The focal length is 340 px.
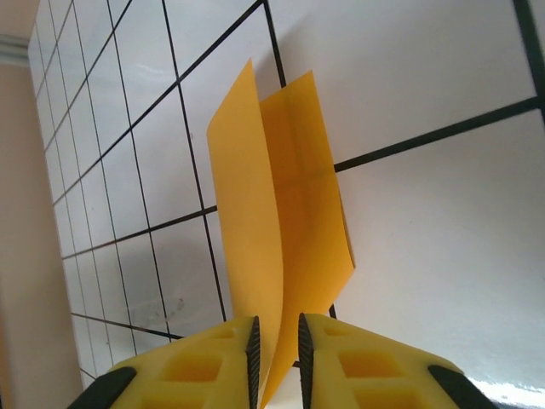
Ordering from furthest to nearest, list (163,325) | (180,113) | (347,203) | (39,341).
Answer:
(39,341) → (163,325) → (180,113) → (347,203)

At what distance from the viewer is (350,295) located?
0.160 m

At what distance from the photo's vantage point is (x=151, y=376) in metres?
0.061

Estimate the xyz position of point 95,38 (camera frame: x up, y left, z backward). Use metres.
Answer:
(0.186, 0.194, -0.365)

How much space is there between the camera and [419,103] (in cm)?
12.7

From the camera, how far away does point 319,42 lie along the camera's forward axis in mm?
156

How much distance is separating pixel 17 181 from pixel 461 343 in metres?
0.744

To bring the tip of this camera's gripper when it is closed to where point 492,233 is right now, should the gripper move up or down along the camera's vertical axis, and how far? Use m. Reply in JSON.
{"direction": "up", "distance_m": 0.026}

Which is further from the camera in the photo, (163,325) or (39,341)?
(39,341)

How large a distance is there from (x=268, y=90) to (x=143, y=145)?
16.9 centimetres

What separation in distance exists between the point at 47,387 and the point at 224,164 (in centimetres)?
63.8

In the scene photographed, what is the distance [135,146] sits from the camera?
319 mm

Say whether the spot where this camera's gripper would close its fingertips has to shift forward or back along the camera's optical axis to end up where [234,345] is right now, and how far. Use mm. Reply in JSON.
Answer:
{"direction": "back", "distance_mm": 21}

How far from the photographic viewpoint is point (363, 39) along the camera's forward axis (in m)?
0.140

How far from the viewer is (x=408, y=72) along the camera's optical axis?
0.422ft

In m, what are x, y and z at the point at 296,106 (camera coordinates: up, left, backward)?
(0.052, -0.012, -0.170)

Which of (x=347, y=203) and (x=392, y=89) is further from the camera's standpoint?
(x=347, y=203)

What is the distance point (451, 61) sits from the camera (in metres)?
0.117

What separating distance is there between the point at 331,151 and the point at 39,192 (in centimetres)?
67.2

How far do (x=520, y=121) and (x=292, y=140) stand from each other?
97 millimetres

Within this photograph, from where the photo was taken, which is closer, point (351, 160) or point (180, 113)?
point (351, 160)

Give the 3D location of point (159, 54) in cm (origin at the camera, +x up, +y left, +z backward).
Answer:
(12.3, 9.0, -26.7)

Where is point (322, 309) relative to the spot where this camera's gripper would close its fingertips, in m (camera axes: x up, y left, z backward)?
(-0.017, -0.024, -0.079)

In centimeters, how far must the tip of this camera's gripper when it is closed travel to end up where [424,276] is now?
7.1

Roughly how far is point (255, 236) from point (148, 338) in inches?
9.44

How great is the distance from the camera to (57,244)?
636mm

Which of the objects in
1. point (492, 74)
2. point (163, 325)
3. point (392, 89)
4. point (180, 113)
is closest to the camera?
point (492, 74)
